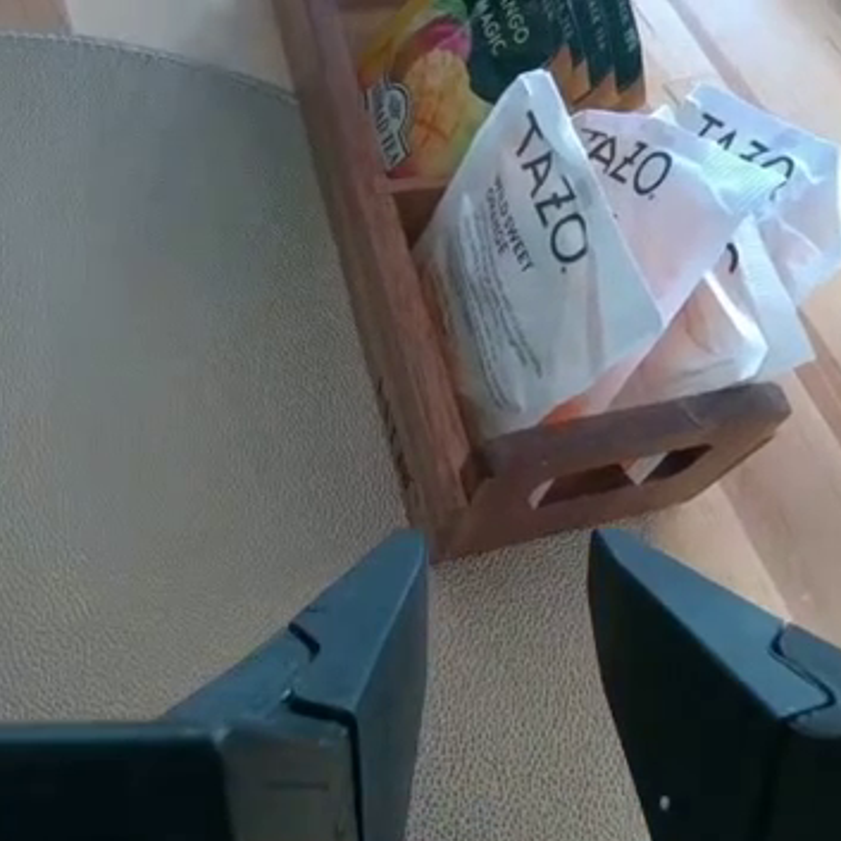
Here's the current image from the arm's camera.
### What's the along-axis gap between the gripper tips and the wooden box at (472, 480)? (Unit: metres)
about 0.050 m

